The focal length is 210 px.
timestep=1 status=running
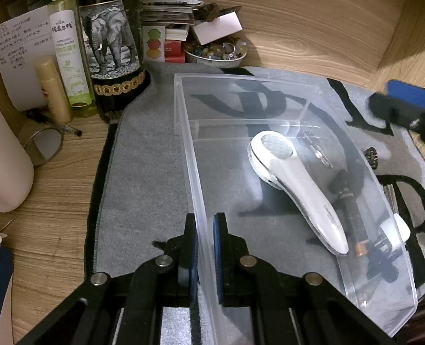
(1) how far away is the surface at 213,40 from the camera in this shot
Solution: It's roughly 27.6 cm from the lens.
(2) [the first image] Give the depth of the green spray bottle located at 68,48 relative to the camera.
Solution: The depth is 16.5 cm.
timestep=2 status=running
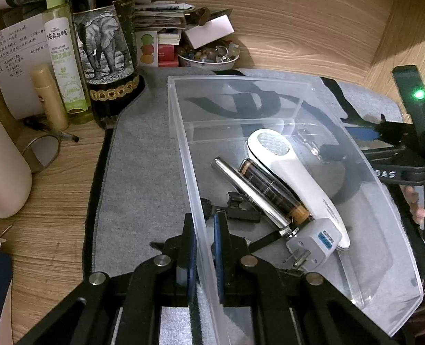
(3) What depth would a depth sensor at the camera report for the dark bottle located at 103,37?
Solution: 15.1 cm from the camera.
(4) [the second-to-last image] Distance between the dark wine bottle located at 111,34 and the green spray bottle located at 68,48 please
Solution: 6.9 cm
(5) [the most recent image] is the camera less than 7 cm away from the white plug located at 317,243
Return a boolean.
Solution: False
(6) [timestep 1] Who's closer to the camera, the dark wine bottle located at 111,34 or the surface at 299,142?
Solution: Going with the dark wine bottle located at 111,34.
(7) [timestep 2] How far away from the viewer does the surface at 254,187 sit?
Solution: I'd estimate 19.0 cm.
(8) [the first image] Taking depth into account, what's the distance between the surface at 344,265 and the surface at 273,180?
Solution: roughly 11.9 cm
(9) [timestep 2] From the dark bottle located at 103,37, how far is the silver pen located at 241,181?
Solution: It comes to 19.2 cm.
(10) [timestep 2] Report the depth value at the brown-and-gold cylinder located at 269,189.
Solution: 18.5 cm.
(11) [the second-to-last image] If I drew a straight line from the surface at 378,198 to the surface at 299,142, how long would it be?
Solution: About 12.7 cm apart.
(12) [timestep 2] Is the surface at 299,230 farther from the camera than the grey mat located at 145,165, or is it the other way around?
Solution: The grey mat located at 145,165 lies farther out.
